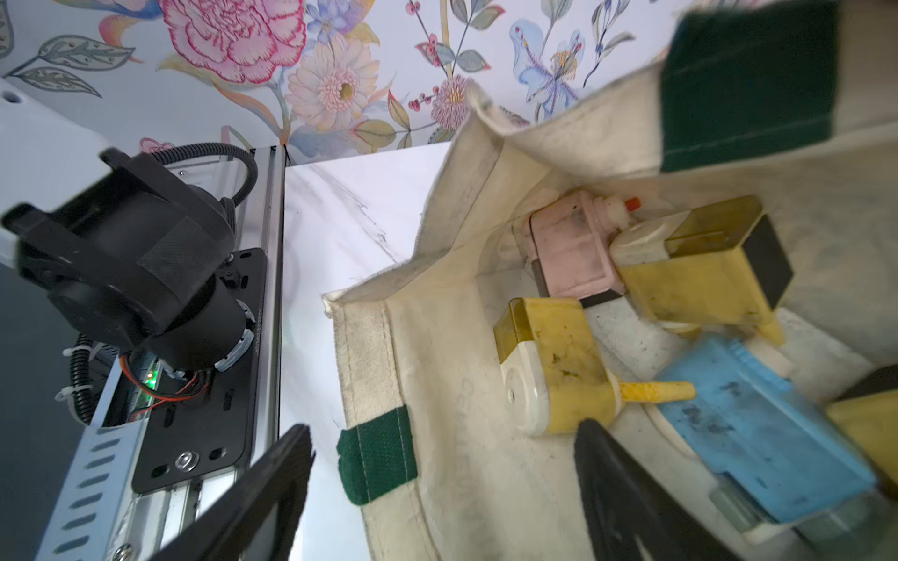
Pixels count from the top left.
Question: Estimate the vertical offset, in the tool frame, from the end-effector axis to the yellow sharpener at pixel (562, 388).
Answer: 6.9 centimeters down

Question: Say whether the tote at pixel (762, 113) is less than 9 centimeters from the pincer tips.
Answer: no

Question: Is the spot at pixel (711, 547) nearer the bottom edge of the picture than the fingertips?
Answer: yes

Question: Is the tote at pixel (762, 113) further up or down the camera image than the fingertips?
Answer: up

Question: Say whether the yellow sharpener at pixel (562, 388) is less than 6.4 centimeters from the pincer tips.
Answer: no

